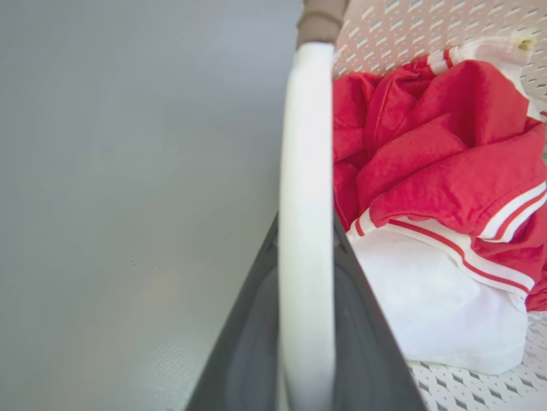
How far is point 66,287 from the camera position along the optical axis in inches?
8.95

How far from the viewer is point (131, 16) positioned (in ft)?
0.777

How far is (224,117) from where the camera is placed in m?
0.253

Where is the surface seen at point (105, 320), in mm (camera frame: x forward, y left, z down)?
(232, 135, 93)

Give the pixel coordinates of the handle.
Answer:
(306, 172)

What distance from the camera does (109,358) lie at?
0.231 meters

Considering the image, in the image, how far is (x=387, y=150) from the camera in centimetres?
15.3

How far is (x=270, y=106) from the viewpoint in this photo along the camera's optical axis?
0.260m

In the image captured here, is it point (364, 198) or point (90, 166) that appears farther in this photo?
point (90, 166)

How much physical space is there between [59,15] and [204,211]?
0.201m

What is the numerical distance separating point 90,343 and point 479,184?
29.5 cm

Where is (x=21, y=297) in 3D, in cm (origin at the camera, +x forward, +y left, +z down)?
(22.1, 19.4, 7.1)

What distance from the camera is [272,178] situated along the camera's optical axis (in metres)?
0.258

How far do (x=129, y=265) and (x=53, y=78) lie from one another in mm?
163

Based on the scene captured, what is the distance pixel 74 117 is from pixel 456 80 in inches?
10.86

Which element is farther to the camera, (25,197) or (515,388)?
(25,197)

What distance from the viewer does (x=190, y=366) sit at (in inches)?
9.39

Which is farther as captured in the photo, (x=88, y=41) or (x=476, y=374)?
(x=88, y=41)
